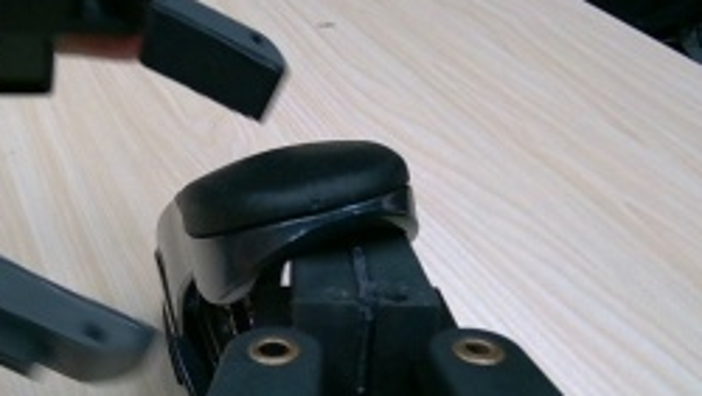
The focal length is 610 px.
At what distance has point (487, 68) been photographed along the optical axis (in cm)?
48.4

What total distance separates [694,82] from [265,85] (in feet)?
1.37

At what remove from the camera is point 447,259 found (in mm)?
350

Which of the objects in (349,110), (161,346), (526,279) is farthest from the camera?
(349,110)

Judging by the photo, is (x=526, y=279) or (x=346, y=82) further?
(x=346, y=82)

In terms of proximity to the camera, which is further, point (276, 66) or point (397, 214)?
point (276, 66)

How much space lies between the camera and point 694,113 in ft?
1.50

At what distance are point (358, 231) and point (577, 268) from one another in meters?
0.28

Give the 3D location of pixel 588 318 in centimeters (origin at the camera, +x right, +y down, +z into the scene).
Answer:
(12.1, 6.3, 32.8)

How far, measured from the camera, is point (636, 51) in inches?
20.13

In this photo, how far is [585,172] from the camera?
1.337 ft

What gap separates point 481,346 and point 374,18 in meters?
0.49

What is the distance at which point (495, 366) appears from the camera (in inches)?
2.79

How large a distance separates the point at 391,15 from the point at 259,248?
46.9cm

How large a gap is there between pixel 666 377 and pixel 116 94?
0.39m

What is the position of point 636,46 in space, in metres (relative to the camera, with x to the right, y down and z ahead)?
(0.225, -0.121, 0.516)

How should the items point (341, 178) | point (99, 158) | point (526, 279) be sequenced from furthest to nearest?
point (99, 158) > point (526, 279) > point (341, 178)

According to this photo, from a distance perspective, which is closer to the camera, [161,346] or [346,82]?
[161,346]

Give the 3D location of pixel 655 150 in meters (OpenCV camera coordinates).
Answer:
(0.199, -0.031, 0.426)

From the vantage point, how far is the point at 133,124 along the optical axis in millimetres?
416

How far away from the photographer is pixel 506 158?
412 mm

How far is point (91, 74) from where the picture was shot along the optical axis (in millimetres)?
455

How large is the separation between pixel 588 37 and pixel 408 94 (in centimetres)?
17.3
